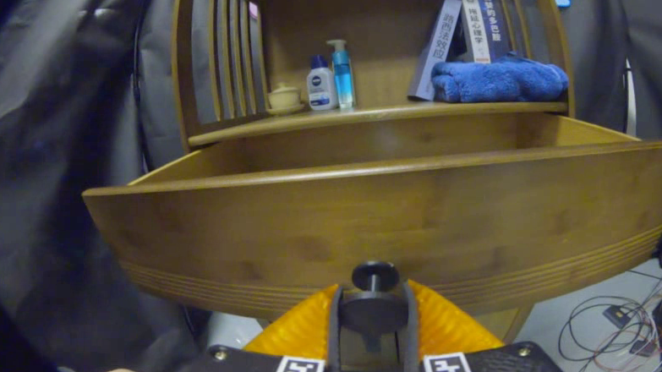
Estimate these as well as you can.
pixel (180, 63) distance from lens - 33.7 cm
which farther pixel (492, 135) vs pixel (252, 114) - pixel (252, 114)
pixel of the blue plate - not in this picture
drawer (x, y) - (385, 220)
